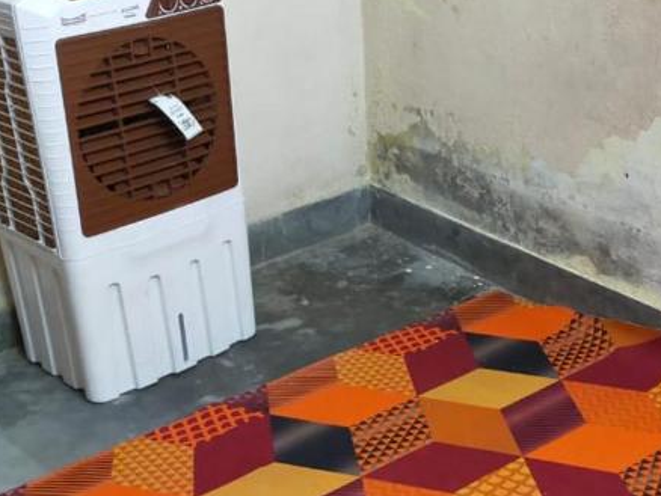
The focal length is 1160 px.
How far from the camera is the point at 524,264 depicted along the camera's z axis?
2874mm

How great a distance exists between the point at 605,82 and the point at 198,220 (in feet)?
3.09

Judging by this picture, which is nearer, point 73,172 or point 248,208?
point 73,172

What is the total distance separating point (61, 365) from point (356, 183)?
1.08 meters

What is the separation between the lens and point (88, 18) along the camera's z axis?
2.22 m

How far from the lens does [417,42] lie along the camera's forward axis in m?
3.01

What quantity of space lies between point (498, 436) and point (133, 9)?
1099 mm

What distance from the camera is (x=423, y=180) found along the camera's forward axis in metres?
3.16

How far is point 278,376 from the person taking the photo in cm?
261

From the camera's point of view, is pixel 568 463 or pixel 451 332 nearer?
pixel 568 463

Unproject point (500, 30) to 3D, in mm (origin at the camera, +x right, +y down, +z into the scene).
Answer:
(405, -515, 2749)

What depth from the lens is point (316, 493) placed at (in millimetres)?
2157

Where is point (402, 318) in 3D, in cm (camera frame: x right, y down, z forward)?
(18, 17, 282)

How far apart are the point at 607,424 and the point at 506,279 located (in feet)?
2.33

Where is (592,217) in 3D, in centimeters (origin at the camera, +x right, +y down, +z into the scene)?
(61, -7, 267)

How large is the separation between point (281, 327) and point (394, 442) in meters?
0.62

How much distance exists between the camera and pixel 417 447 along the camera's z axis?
7.46 ft

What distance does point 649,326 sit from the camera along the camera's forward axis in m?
2.61

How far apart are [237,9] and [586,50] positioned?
902 millimetres

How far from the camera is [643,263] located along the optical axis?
101 inches

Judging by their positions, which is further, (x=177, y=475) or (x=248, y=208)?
(x=248, y=208)
